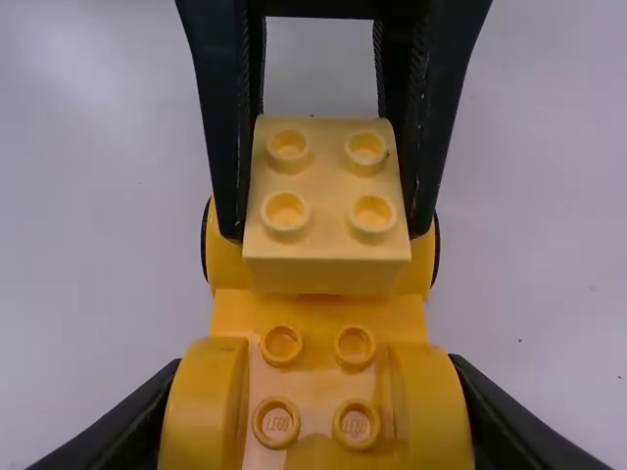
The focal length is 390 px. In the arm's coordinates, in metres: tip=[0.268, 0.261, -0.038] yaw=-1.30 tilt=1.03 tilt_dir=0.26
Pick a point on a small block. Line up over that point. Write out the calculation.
Small block: at (325, 236)
Going straight down, the gripper lands at: (317, 380)
Error right in the image ≈ 0.002 m
Error up in the image ≈ 0.019 m
Image right, in the arm's axes = (cos(yaw), sin(yaw)) = (cos(-1.30), sin(-1.30)) = (0.267, -0.964)
Image up, in the arm's axes = (-sin(yaw), cos(yaw)) = (0.964, 0.267)
Move = error right · image right + error up · image up = 0.002 · (0.267, -0.964) + 0.019 · (0.964, 0.267) = (0.019, 0.003) m
New position = tip + move = (0.268, 0.261) + (0.019, 0.003) = (0.287, 0.264) m
Length of the move = √(0.019² + 0.003²) = 0.019 m
Lined up to begin with (within 0.02 m)? 0.019 < 0.02, so yes
